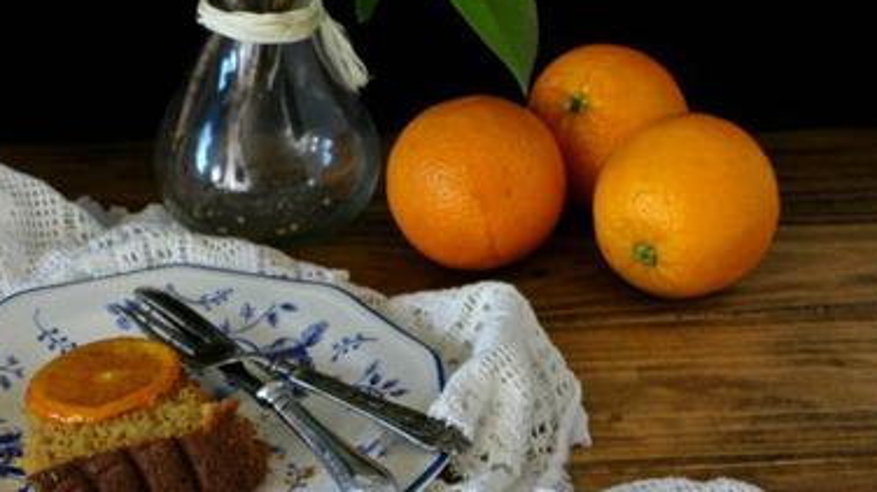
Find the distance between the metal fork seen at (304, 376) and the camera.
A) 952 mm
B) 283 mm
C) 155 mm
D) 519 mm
A
